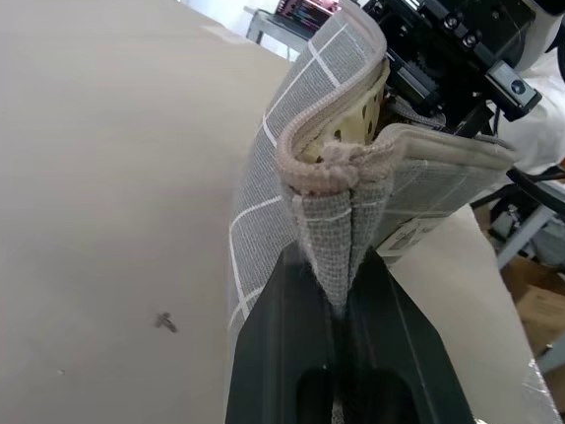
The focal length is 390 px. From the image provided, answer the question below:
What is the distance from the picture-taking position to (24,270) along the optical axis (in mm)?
125

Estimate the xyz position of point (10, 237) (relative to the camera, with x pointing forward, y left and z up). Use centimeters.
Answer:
(13.4, 9.4, -0.9)

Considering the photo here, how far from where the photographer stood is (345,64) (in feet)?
0.399

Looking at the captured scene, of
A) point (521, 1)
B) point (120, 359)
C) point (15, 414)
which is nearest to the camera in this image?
point (15, 414)

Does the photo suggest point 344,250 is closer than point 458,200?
Yes

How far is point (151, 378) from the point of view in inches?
4.52

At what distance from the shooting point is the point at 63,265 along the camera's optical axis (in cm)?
13.4

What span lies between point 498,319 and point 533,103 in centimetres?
15.4

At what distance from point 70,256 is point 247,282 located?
7.0 centimetres

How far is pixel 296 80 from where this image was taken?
139mm

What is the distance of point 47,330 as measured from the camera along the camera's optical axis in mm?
113

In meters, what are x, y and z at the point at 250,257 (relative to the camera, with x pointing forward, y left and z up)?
(0.116, 0.009, -0.014)

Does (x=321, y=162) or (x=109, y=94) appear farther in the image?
(x=109, y=94)

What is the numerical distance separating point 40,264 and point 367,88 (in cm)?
11.9

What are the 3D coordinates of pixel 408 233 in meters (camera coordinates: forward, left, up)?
(0.136, -0.045, -0.008)

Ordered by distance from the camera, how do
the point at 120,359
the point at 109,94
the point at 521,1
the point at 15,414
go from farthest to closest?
the point at 109,94, the point at 521,1, the point at 120,359, the point at 15,414

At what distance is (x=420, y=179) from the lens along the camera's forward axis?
0.101 meters

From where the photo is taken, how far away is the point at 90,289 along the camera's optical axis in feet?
0.430

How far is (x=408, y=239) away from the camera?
14.3 cm

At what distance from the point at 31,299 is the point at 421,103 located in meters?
0.160

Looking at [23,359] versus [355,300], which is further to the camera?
[23,359]

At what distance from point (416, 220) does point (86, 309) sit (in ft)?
0.367

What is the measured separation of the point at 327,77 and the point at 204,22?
0.582 meters
